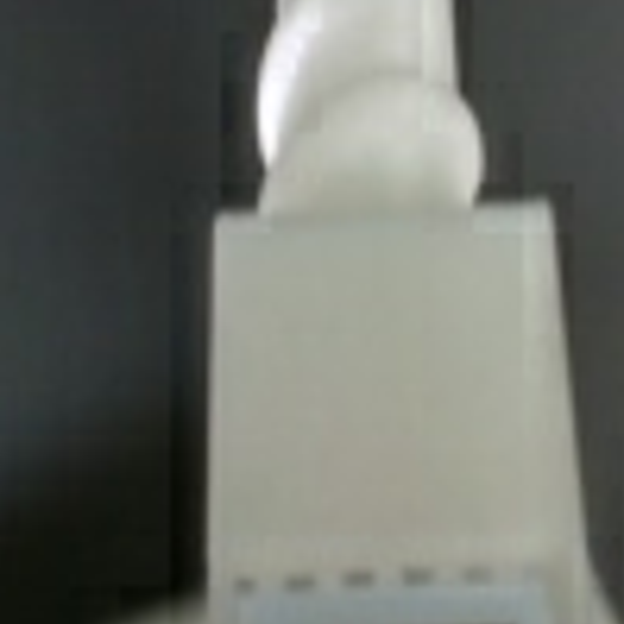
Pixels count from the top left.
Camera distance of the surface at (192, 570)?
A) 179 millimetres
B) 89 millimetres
A
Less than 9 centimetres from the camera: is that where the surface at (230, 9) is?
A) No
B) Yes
A
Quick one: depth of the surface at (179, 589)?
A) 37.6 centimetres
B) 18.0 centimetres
B
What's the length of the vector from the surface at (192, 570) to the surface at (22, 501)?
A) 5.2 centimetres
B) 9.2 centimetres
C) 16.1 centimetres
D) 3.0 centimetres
D
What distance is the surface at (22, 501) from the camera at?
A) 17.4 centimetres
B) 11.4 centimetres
A
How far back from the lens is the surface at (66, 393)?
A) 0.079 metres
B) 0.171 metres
B
